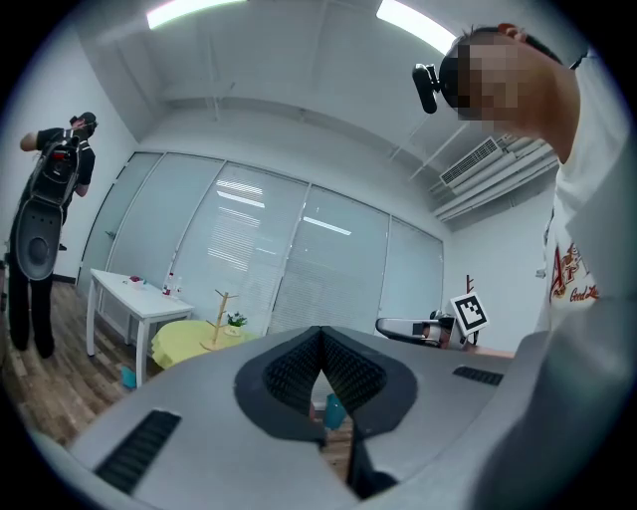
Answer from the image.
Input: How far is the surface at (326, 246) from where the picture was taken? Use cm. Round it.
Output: 155 centimeters
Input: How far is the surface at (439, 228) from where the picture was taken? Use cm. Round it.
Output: 205 centimeters
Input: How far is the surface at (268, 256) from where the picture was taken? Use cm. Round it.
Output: 140 centimeters
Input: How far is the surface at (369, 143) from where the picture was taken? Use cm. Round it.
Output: 207 centimeters
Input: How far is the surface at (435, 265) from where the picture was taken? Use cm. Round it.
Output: 186 centimeters
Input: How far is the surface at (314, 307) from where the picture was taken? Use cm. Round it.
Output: 138 centimeters
